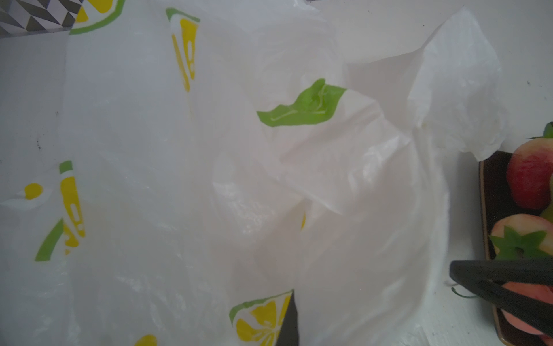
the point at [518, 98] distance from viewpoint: 30.5 centimeters
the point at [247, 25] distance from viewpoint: 11.5 centimeters
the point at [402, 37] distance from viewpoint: 33.5 centimeters
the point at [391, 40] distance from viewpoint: 33.1 centimeters
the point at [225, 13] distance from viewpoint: 11.4 centimeters
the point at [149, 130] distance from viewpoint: 11.2 centimeters
